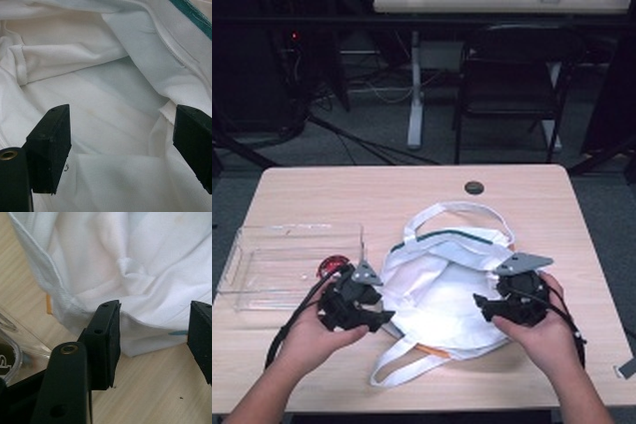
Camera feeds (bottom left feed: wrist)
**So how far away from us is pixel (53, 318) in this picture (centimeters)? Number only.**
20.4

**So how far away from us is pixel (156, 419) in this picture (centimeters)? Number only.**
16.6

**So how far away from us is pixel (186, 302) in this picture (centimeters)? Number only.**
16.2

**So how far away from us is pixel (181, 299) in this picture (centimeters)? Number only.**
16.3

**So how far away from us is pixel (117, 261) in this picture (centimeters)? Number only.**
16.3

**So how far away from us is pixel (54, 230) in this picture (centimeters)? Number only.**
16.4

